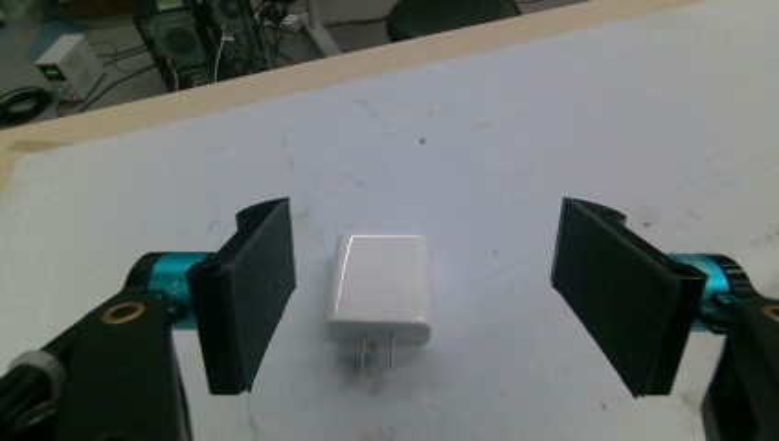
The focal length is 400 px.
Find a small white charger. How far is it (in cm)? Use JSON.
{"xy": [381, 287], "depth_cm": 18.2}
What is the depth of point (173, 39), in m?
1.206
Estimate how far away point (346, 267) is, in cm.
18.9
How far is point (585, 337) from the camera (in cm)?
19.4
